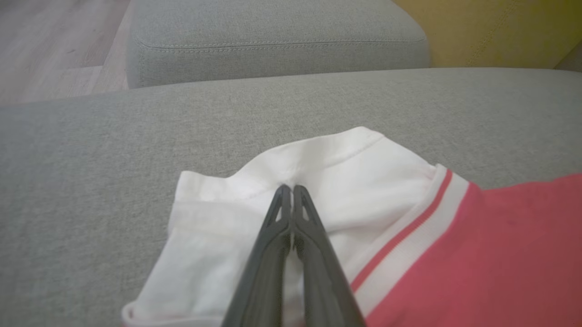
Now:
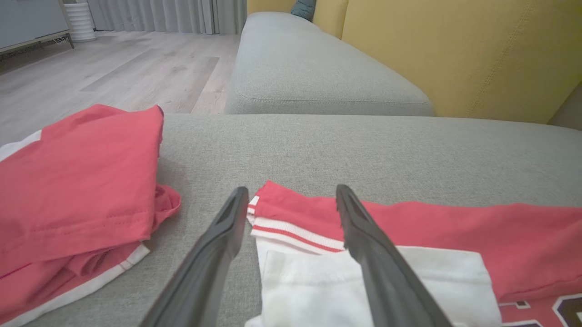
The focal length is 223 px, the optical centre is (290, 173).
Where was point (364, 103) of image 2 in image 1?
[341, 45]
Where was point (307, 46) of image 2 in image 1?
out of view
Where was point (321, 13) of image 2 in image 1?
out of view
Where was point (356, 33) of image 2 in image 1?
out of view
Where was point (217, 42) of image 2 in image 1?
out of view
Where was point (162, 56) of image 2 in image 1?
out of view
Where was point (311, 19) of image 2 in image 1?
out of view
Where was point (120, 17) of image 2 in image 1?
out of view
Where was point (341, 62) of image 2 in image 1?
out of view
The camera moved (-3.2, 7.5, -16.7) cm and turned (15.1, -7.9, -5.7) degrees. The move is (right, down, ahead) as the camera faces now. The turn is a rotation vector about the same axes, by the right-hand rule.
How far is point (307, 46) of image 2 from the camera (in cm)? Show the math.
Same point in image 1: out of view, so can't triangulate
Estimated depth ≈ 88.1 cm
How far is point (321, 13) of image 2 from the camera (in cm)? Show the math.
Same point in image 1: out of view, so can't triangulate
Estimated depth ≈ 176.5 cm
